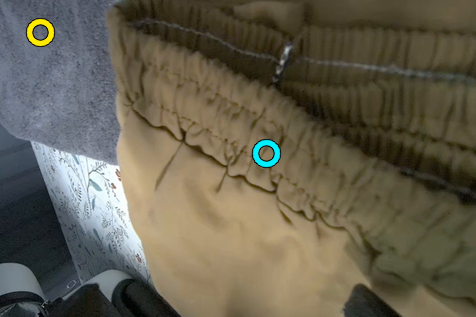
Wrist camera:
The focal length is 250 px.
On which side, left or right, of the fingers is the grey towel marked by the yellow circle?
Left
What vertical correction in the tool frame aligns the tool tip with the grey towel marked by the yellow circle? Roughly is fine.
8 cm up
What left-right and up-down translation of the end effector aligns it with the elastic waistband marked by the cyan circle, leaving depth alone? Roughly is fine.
2 cm to the right, 4 cm up
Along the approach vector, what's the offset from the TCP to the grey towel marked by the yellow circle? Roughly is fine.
18 cm
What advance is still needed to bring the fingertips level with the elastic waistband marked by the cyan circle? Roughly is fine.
3 cm
